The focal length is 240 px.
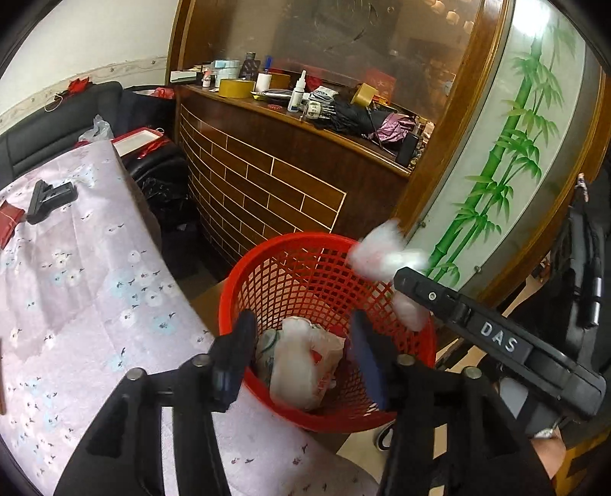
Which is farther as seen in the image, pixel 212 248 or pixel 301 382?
pixel 212 248

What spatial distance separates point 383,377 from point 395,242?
0.146 meters

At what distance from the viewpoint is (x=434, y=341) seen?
0.199 meters

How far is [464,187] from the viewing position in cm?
42.7

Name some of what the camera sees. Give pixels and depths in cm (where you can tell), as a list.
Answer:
- dark wooden counter (290,179): 55.5 cm
- black sofa (57,126)
- bamboo-painted panel (508,153)

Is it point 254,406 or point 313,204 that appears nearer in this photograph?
point 254,406

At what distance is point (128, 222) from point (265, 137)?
39.9cm

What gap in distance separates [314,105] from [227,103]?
31.8 centimetres

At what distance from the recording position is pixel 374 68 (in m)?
0.427

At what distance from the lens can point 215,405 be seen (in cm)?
6.2

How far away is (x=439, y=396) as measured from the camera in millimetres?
60

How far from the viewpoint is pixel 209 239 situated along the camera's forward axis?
3.238ft

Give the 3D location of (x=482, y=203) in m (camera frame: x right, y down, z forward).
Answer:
(0.405, -0.115, 0.410)

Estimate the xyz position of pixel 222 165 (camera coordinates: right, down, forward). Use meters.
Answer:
(-0.263, -0.288, 0.690)

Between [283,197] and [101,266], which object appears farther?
[283,197]

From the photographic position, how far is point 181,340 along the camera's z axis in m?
0.179

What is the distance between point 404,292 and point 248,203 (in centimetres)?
61.7

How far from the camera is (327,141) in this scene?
444mm
